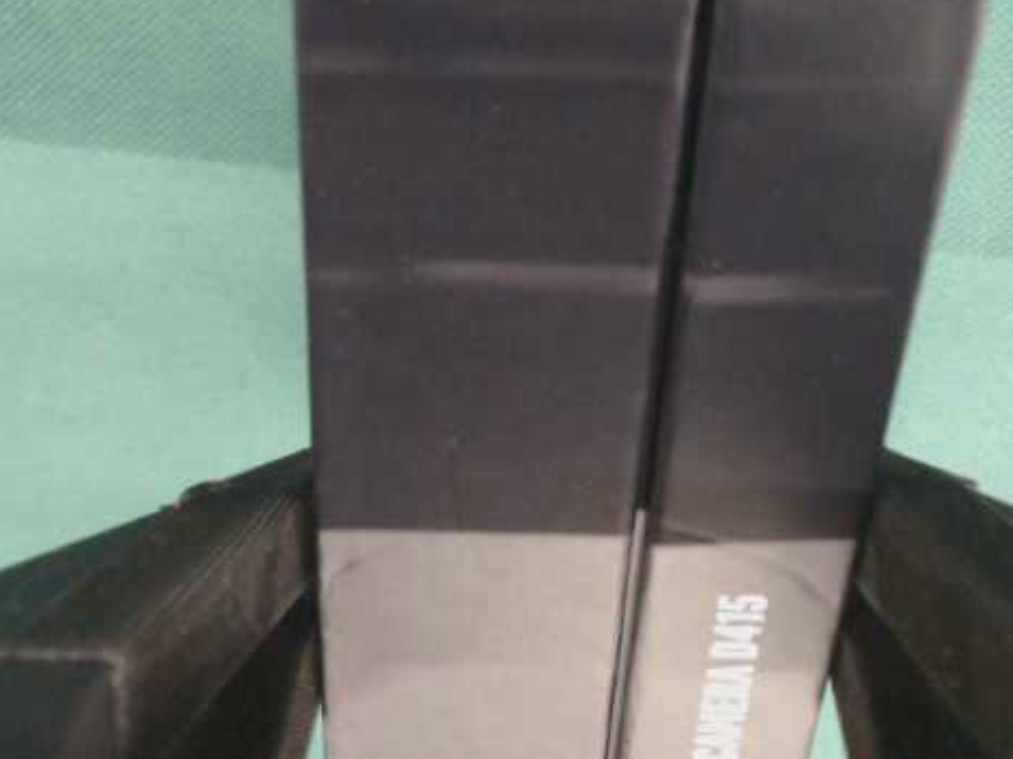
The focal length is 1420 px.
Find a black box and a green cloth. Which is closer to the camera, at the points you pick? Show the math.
Black box: at (497, 29), depth: about 10.7 cm
Green cloth: at (99, 331), depth: about 26.5 cm
Comparison: 10.7 < 26.5
Closer: black box
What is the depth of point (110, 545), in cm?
11.8
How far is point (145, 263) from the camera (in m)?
0.258
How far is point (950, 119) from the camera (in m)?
0.113
